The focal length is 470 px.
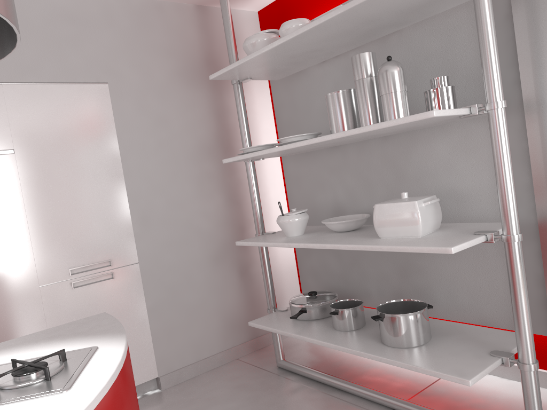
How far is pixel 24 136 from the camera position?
271 cm

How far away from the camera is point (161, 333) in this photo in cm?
316

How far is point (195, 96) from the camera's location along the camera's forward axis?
11.1 ft

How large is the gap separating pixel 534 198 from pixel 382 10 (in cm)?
105

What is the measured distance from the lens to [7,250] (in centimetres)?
263

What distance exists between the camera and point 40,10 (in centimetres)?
279

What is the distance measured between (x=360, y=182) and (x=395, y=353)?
1056 mm

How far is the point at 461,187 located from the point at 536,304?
0.62m

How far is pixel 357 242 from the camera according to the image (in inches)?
86.6

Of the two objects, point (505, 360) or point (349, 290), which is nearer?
point (505, 360)

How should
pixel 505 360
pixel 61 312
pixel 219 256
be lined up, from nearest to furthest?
1. pixel 505 360
2. pixel 61 312
3. pixel 219 256

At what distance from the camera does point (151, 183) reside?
3165 mm

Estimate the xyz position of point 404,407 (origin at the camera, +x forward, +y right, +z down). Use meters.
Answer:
(2.37, 0.66, 1.01)

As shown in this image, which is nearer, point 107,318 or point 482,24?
point 107,318

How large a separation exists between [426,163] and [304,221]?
2.41 ft

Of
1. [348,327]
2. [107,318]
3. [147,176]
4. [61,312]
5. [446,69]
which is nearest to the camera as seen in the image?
[107,318]

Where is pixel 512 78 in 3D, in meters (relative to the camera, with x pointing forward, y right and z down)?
(2.05, 1.03, -0.55)

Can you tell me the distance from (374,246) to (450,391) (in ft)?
3.58

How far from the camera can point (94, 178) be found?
2.94 m

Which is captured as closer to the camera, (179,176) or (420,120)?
(420,120)

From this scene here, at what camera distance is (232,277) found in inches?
138

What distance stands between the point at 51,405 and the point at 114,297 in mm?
2066

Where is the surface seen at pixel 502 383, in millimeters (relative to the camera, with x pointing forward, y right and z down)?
(2541, 1228, 958)
